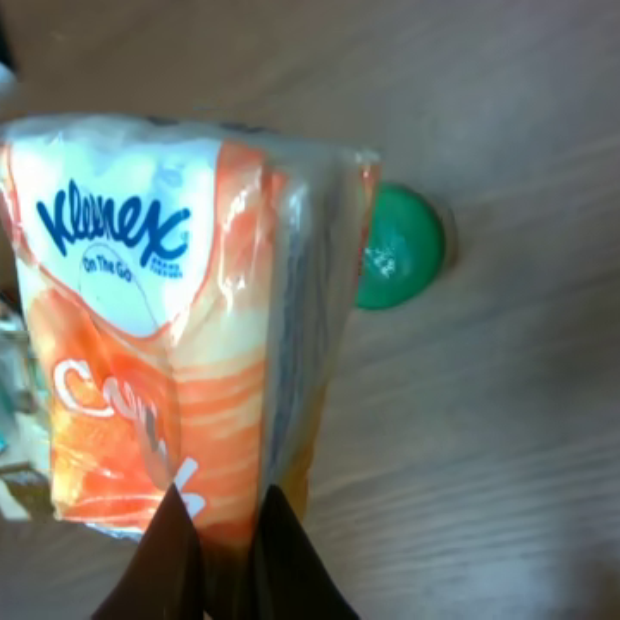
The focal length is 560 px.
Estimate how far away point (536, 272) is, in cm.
32.7
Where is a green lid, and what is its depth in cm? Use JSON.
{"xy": [407, 243], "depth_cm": 27.4}
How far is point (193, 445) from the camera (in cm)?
7.7
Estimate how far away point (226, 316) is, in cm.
7.2
